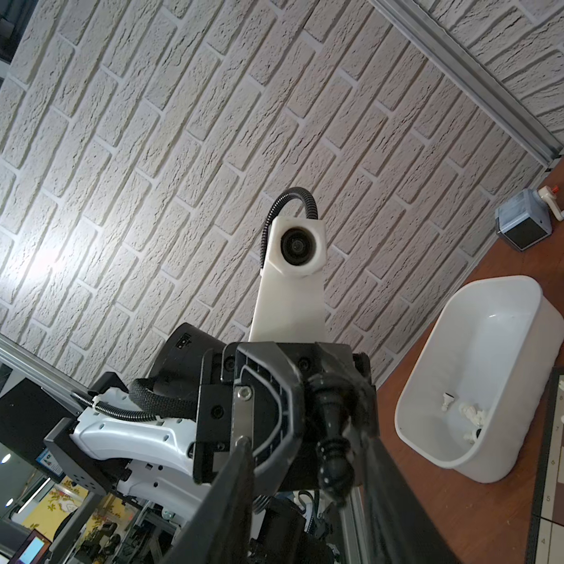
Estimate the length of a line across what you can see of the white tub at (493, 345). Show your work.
True span ≈ 16.3 cm
Opposite edges: (424, 347), (541, 394)
Apparent span = sqrt((541 - 424)^2 + (394 - 347)^2) = 126 px
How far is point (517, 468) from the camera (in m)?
0.344
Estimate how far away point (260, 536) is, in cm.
42.8
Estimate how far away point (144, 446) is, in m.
0.327
